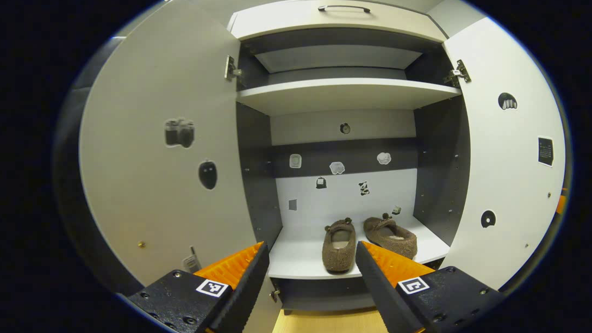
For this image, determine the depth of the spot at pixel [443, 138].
Close to 337 mm.
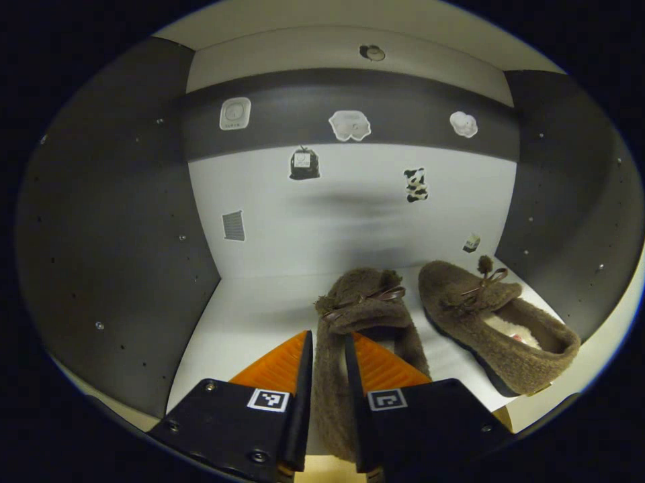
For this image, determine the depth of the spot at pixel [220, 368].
Close to 165 mm.
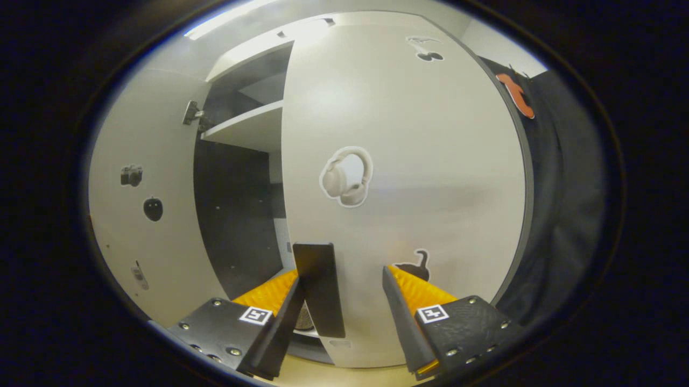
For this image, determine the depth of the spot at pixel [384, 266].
Close to 135 mm.
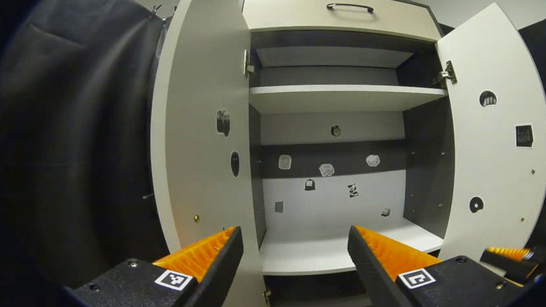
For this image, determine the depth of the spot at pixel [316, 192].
Close to 657 mm.
